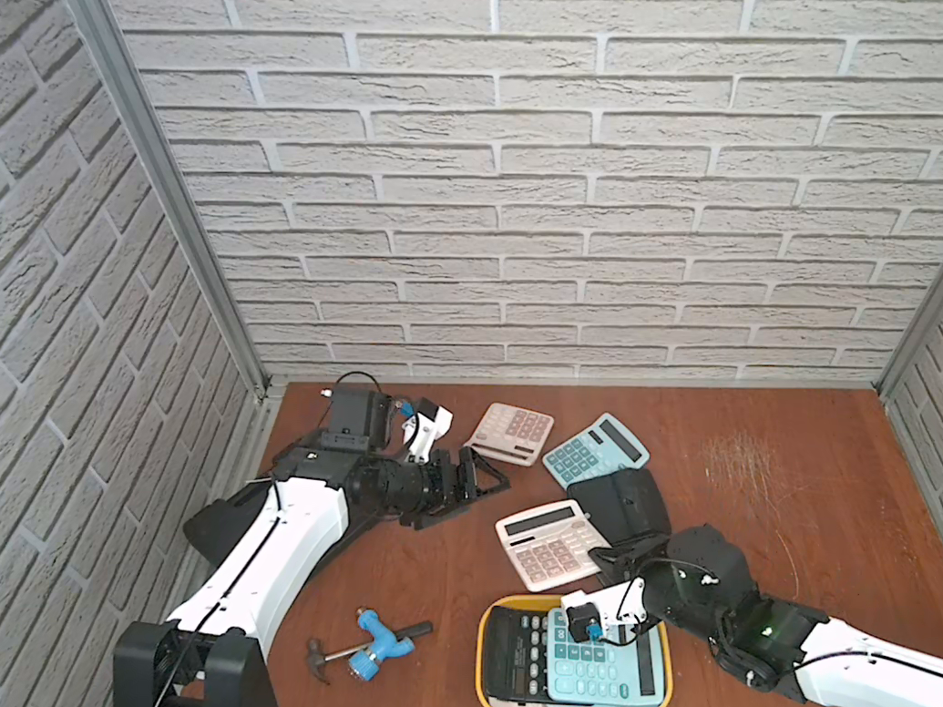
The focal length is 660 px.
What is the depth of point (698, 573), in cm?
59.5
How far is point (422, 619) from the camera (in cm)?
93.8
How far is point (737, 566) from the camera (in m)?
0.612
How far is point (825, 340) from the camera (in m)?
1.196
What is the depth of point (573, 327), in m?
1.177
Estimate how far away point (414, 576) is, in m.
0.983
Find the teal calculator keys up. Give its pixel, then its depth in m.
(606, 446), 1.104 m
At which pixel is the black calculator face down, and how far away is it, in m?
(632, 504), 1.014 m
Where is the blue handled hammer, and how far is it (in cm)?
(365, 661), 86.2 cm
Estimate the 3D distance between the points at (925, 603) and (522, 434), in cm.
66.2
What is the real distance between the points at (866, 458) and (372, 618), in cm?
85.7
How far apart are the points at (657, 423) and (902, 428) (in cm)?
48.3
